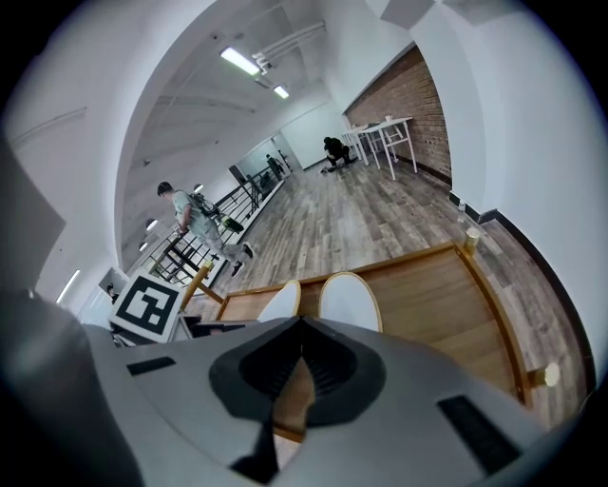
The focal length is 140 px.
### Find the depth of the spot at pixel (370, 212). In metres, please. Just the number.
1.50

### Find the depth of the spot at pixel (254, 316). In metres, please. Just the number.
0.35

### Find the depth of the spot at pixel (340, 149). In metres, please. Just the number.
3.16

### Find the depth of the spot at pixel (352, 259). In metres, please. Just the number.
1.18

